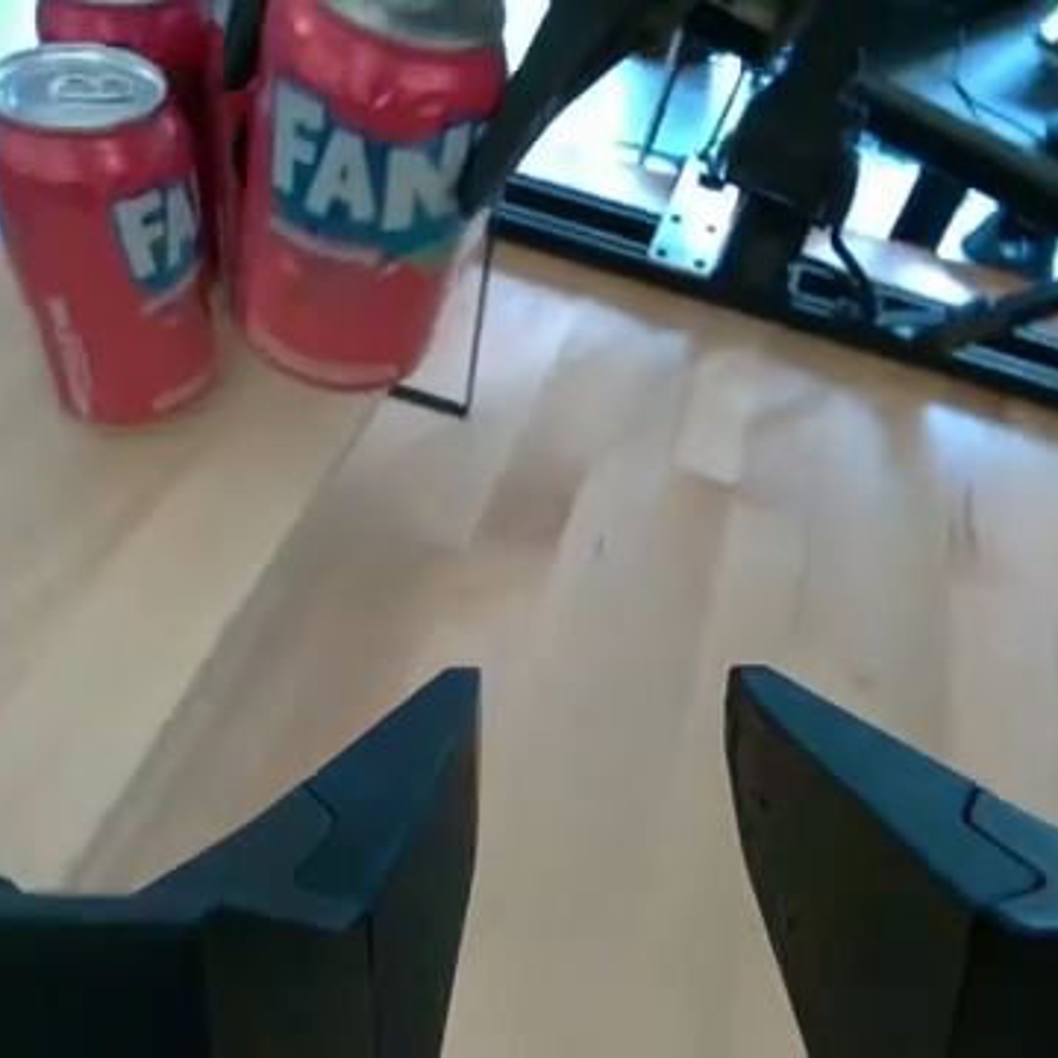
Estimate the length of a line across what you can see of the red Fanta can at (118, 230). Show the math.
Physical span ≈ 6.4 cm
Edge pixels: (4, 248), (202, 218)
Span in pixels = √((202 - 4)² + (248 - 218)²) = 200 px
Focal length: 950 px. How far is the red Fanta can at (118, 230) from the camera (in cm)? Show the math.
Distance = focal length × physical span / span in pixels = 950 × 6.4 / 200 = 30.4 cm
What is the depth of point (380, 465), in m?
0.576
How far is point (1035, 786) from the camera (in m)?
0.497
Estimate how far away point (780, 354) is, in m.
0.706
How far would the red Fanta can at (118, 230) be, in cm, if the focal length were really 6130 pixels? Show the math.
Distance = focal length × physical span / span in pixels = 6130 × 6.4 / 200 = 196.2 cm
